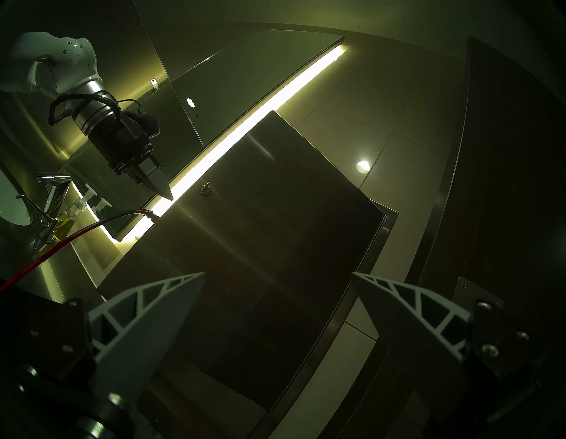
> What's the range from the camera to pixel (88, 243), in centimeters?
62.0
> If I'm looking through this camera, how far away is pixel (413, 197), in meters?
0.559
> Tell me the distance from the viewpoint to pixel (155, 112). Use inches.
33.8
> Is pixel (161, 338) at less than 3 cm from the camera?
no
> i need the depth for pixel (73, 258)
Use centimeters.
58.6
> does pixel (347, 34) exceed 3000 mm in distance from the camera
no
